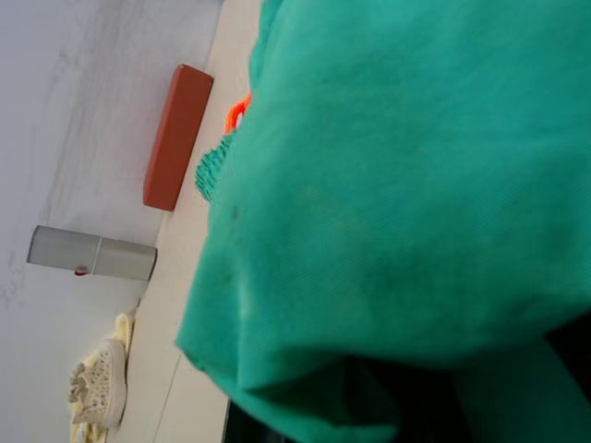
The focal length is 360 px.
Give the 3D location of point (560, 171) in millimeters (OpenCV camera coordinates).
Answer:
(40, -7, 54)

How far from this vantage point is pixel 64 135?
25.04 inches

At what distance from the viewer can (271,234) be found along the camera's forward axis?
66 millimetres

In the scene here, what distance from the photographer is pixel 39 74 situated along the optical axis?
0.60 meters

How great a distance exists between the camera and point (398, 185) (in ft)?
0.20

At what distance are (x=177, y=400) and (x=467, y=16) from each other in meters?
0.40

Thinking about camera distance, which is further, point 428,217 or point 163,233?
point 163,233

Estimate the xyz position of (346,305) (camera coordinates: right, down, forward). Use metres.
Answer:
(0.008, 0.014, 0.060)

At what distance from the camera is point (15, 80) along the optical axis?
23.13 inches

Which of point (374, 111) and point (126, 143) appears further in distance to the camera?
point (126, 143)

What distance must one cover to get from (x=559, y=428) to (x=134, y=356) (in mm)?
701

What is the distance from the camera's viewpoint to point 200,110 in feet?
1.96

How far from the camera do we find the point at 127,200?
2.313 ft

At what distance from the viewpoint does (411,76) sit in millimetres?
64

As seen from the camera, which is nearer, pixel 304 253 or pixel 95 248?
pixel 304 253

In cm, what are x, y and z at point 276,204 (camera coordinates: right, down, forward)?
(-0.4, -0.3, 6.8)

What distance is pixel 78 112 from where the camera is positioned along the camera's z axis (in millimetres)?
636

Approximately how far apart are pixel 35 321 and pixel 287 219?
83.0cm

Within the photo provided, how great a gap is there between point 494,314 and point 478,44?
45 mm

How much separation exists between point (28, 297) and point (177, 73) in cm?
51.1

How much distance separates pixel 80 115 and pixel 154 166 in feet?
0.60
